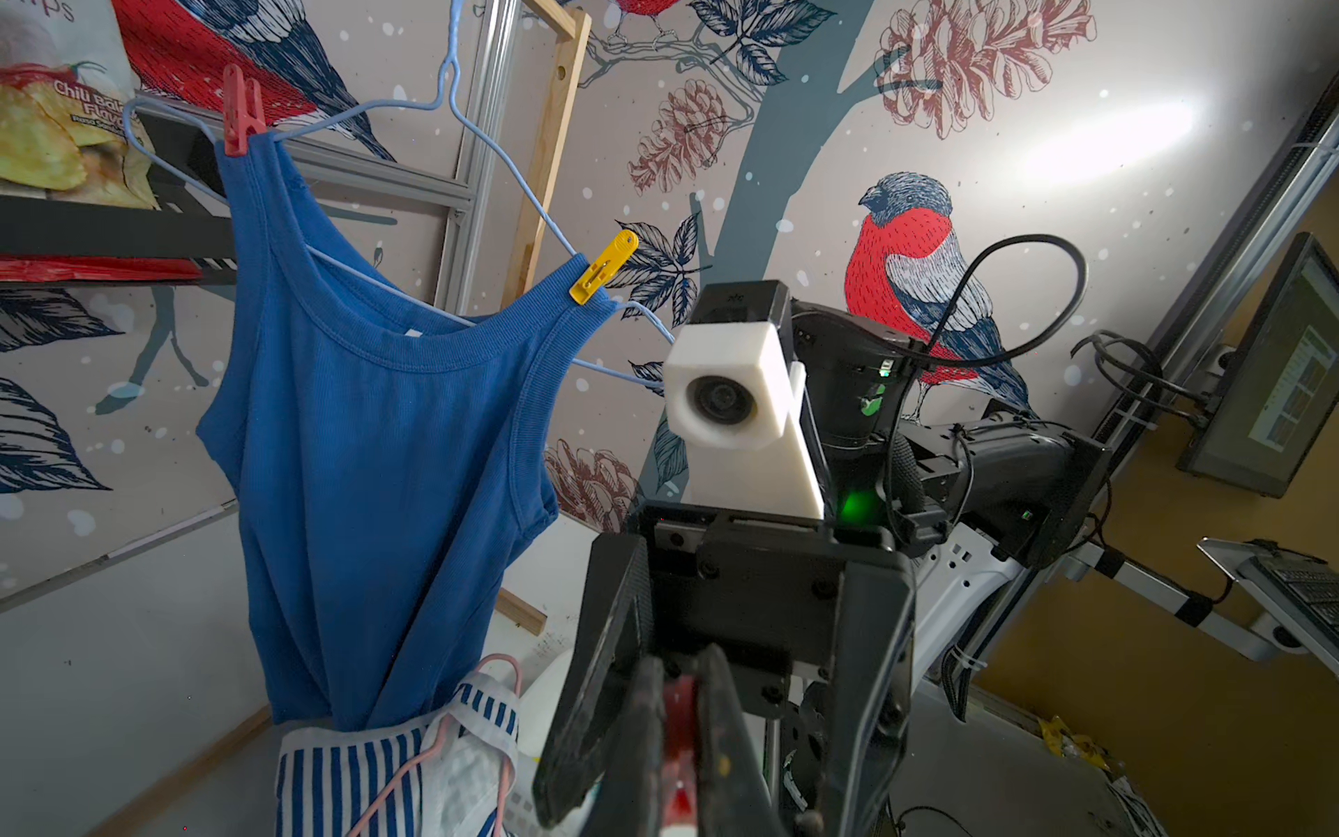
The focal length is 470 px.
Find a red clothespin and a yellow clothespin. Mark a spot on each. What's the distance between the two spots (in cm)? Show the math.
Red clothespin: pixel (244, 123), depth ≈ 30.1 cm
Yellow clothespin: pixel (607, 266), depth ≈ 30.0 cm
Difference across the image ≈ 24.8 cm
Depth difference = 30.1 - 30.0 = 0.1 cm
Distance = √(difference across the image² + depth difference²) = √(24.8² + 0.1²) = 24.8 cm
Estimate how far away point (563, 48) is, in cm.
40.5
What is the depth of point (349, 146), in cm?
59.8
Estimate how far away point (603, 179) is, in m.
0.737
